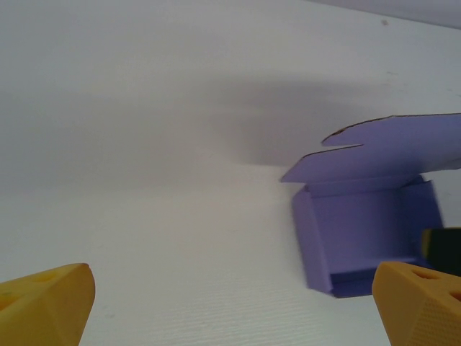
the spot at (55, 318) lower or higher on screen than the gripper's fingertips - Lower.
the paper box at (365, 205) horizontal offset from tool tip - 172 mm right.
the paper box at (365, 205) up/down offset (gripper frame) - 126 mm down.
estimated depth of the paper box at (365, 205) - 363 mm.
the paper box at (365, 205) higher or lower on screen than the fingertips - Higher.
